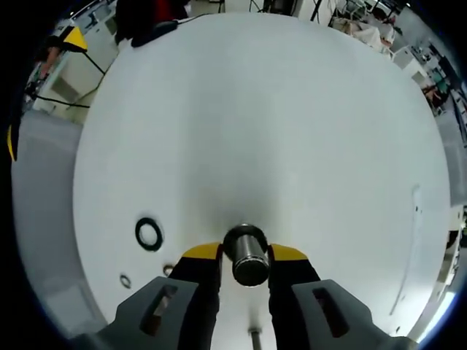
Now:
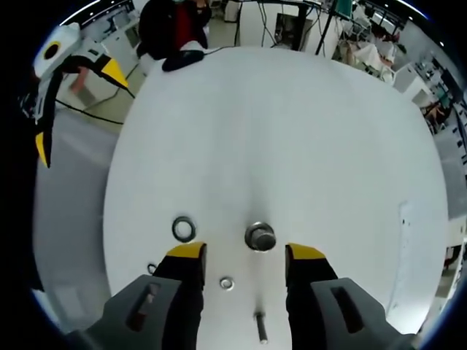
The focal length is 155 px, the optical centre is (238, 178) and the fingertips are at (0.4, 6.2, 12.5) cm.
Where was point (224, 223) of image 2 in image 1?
[197, 225]
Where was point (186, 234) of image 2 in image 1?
[151, 240]
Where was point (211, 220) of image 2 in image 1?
[183, 223]
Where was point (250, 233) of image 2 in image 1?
[233, 239]
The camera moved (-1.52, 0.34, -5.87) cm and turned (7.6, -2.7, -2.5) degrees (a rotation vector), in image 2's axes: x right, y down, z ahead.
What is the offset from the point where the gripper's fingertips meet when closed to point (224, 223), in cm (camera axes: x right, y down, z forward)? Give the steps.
Same point in image 1: (197, 225)
Lens distortion: small
Corrected for the turn = (197, 225) rotated by (-7.6, 2.7, 2.5) degrees = (200, 246)
Parallax in x = 200 − 224 = -24 px
Pixels from centre = 200 − 238 = -38 px
Depth = (focal length × move right − pixels from centre × move ahead) ÷ parallax = (155 × (-1.52) − (-38) × (-5.87)) ÷ (-24) = (-235.6 − 223.06) ÷ (-24) = -458.66 ÷ (-24) = 19.1 cm
Right of the camera ≈ -1.8 cm
Down from the camera ≈ 5.8 cm
Offset = (right, down, depth) − fingertips = (-1.8, 5.8, 19.1) − (0.4, 6.2, 12.5) = (-2.2, -0.4, 6.6) cm
Between the fingers? no
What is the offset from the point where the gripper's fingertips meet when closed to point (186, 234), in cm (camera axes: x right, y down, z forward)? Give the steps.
Same point in image 1: (151, 240)
Lens distortion: too large to triangulate
Depth by eye ≈ 18.5 cm
Right of the camera ≈ -6.8 cm
Down from the camera ≈ 7.3 cm
Offset = (right, down, depth) − fingertips = (-6.8, 7.3, 18.5) − (0.4, 6.2, 12.5) = (-7.2, 1.1, 6.0) cm
Between the fingers? no
